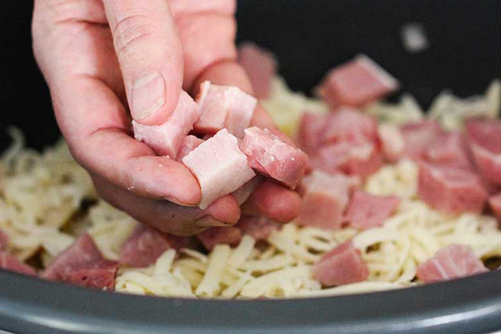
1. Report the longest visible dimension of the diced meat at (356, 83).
2.4 centimetres
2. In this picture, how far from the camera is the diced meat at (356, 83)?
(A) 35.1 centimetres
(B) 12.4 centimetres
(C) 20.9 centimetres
A
